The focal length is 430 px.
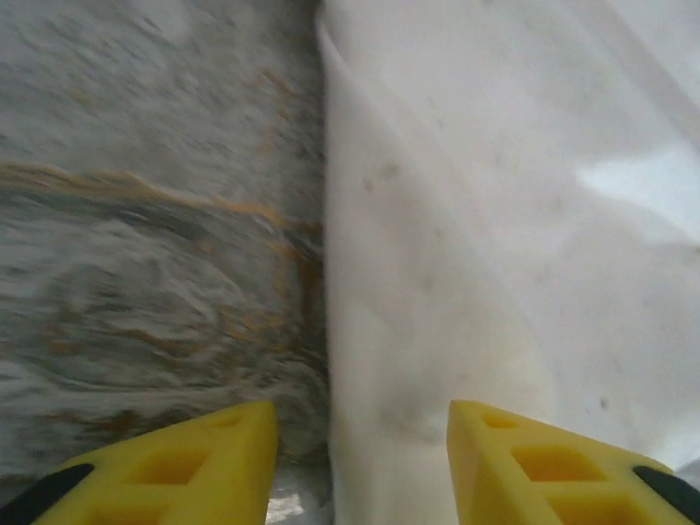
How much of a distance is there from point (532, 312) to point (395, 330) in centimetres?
5.3

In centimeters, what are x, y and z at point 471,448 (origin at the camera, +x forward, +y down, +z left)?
(7.6, 3.3, -2.1)

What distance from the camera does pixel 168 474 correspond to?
72mm

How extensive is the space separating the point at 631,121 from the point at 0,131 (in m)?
0.19

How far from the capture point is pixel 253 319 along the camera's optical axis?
9.7 cm

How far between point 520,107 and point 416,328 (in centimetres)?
7.9

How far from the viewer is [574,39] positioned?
0.14m

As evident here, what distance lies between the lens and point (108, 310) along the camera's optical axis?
8.4 centimetres

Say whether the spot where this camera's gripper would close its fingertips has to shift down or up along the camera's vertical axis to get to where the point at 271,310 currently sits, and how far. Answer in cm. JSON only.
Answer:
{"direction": "up", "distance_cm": 2.4}

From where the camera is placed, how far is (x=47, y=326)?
80 mm

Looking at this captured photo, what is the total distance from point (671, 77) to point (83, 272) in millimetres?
217

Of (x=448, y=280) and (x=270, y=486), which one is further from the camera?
(x=448, y=280)

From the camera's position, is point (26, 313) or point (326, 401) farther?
point (326, 401)

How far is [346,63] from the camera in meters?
0.10

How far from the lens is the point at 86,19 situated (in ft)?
0.27

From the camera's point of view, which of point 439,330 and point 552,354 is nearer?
point 439,330

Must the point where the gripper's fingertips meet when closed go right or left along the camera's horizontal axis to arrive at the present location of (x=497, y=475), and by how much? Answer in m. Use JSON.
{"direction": "right", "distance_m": 0.020}

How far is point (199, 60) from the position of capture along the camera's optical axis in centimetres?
9.2

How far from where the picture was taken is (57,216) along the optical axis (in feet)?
0.26

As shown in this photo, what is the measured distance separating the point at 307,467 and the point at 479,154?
0.325 feet

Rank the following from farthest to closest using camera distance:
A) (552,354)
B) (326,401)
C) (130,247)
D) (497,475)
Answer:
1. (552,354)
2. (326,401)
3. (130,247)
4. (497,475)

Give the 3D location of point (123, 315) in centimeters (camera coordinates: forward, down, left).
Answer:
(8.5, 1.0, 4.7)

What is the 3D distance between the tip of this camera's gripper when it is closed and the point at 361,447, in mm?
18

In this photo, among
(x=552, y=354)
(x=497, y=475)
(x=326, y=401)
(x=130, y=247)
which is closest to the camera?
(x=497, y=475)

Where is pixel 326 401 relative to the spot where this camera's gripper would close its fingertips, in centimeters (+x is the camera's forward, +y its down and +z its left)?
(1.4, -0.1, 0.8)

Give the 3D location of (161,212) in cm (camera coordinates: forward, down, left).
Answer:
(8.9, -1.0, 4.0)

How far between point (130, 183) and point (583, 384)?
0.500ft
